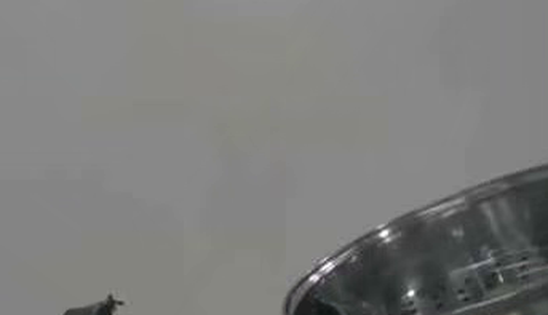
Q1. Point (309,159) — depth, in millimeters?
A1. I'd estimate 729 mm.

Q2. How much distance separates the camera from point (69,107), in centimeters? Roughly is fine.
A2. It's about 63 cm away.

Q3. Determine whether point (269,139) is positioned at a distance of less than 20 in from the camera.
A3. No.

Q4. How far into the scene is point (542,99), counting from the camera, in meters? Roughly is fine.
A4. Roughly 0.87 m from the viewpoint.

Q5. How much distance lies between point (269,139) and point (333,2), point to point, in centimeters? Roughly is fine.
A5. ~22 cm

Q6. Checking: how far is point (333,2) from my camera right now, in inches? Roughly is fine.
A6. 30 in from the camera.

